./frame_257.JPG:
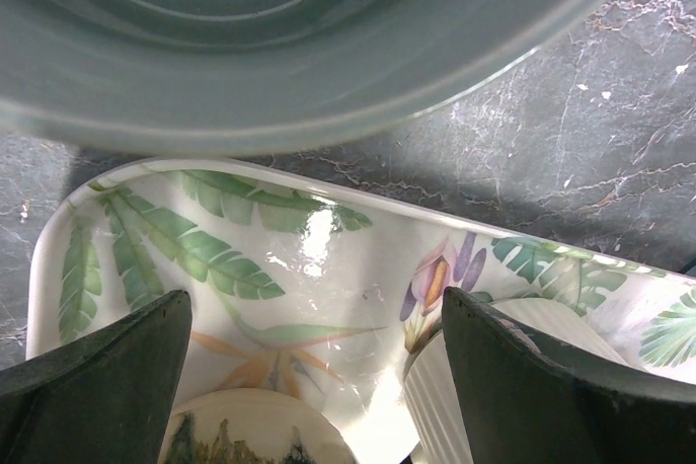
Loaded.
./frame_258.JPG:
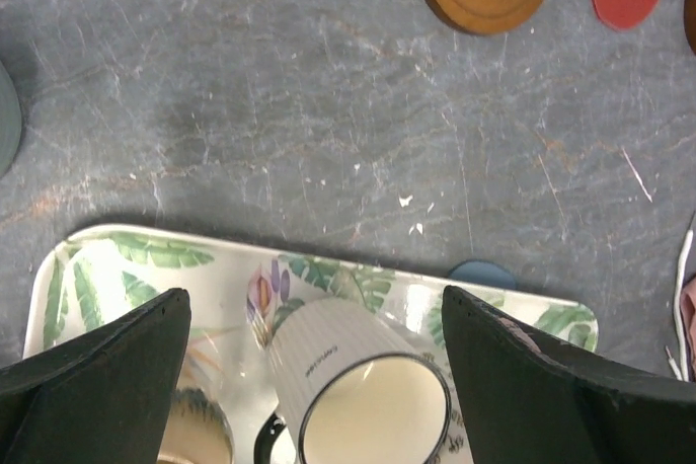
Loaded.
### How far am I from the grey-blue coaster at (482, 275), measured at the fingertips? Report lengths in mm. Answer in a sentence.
From the end effector fingertips to the grey-blue coaster at (482, 275) it is 249 millimeters.

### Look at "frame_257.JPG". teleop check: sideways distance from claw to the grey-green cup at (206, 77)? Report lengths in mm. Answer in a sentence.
Compared with the fingertips, the grey-green cup at (206, 77) sits off to the side by 27 millimeters left.

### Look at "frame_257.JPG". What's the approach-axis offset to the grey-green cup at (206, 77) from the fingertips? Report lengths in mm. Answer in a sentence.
The approach-axis offset between the TCP and the grey-green cup at (206, 77) is 25 millimeters.

